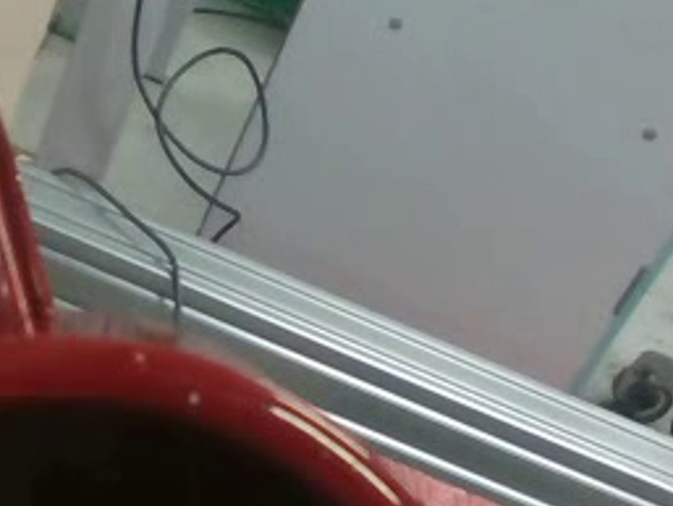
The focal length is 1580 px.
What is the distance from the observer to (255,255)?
1.136m

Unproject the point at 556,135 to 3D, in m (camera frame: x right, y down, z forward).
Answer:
(0.145, -0.077, 1.094)

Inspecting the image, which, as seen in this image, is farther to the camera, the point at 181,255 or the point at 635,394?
the point at 635,394

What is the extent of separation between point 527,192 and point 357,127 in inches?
4.91

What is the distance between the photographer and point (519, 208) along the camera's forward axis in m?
1.119

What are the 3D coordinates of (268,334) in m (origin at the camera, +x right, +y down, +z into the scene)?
(-0.040, 0.047, 0.933)

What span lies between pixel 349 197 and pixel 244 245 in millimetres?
81

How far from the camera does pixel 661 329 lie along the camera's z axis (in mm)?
2458

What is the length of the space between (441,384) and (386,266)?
0.677ft

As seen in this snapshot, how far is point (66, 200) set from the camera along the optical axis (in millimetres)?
941

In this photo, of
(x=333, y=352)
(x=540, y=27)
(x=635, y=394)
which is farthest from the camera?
(x=635, y=394)

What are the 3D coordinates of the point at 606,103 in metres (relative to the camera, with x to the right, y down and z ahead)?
(0.174, -0.096, 1.082)

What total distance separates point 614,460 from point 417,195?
24.6 centimetres

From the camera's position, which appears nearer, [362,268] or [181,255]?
[181,255]

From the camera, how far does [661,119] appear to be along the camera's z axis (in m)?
1.084

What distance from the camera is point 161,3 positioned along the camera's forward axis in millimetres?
1054

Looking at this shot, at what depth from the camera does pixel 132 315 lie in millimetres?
928

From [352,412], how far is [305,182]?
0.220 meters

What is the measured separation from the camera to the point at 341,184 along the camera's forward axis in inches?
43.97

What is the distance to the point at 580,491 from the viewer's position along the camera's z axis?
3.194 feet

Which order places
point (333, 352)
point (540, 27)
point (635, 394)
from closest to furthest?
point (333, 352) < point (540, 27) < point (635, 394)

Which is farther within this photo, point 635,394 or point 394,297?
point 635,394

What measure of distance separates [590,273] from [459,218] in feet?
0.329
